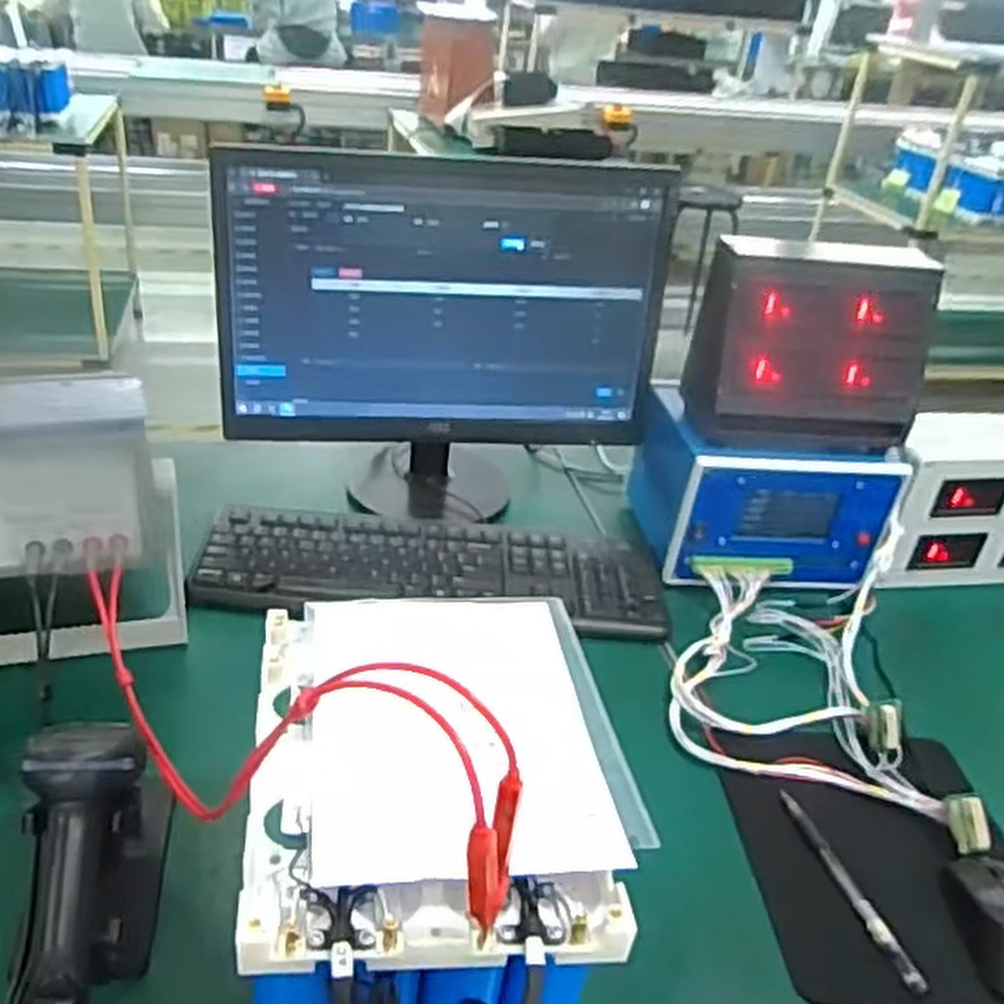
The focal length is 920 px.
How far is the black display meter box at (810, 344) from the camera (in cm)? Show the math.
Opposite edges: (689, 345), (931, 344)
Physical span parallel to the image plane ≈ 22.0 cm
Span in the image = √((931 − 689)² + (345 − 344)²) = 242 px
Distance = focal length × physical span / span in the image = 920 × 22.0 / 242 = 83.6 cm
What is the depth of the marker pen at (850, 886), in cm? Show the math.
Opposite edges: (780, 795), (925, 995)
Physical span parallel to the image plane ≈ 17.0 cm
Span in the image = √((925 − 780)² + (995 − 795)²) = 247 px
Distance = focal length × physical span / span in the image = 920 × 17.0 / 247 = 63.3 cm
